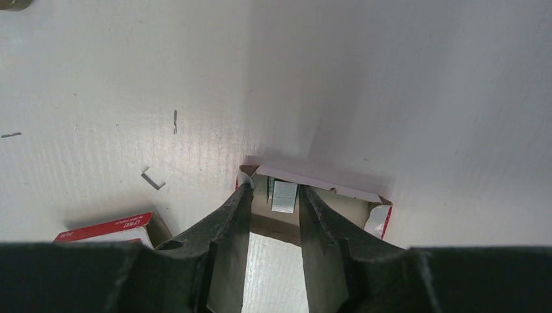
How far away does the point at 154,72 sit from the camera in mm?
132

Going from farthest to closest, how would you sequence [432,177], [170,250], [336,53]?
[432,177] > [336,53] > [170,250]

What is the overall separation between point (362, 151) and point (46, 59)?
16.0cm

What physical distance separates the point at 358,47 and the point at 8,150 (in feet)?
0.642

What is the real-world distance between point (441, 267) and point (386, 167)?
0.376 ft

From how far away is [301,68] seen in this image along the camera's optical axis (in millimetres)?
125

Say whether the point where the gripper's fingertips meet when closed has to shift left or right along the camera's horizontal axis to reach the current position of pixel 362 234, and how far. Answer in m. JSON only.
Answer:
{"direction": "right", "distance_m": 0.027}

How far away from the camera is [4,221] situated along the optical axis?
0.586ft

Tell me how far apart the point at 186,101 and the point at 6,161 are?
118mm

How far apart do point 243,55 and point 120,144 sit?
0.271ft

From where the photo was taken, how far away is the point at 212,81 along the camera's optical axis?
0.131 m

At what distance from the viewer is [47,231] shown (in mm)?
179

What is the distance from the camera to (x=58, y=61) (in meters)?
0.133

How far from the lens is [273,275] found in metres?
0.179

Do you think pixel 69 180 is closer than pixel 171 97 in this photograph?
No

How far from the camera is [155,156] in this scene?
0.492ft

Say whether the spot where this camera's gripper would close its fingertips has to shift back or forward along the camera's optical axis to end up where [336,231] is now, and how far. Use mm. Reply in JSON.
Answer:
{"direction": "back", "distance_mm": 65}

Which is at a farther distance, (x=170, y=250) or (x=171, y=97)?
(x=171, y=97)

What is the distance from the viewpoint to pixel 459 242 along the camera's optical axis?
0.512 ft

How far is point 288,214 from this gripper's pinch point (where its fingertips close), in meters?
0.016

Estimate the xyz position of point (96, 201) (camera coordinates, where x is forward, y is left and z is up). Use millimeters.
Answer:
(166, 109, -27)

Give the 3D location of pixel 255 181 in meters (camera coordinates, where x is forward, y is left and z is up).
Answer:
(0.143, 0.012, -0.013)

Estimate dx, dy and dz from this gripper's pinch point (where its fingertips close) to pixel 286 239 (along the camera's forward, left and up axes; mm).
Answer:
(6, -6, -29)

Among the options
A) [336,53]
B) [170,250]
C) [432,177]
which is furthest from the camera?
[432,177]

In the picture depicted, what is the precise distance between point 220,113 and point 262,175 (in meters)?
0.037

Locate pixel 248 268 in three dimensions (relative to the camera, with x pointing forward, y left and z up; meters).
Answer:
(0.178, 0.019, -0.072)

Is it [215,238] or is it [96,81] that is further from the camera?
[96,81]
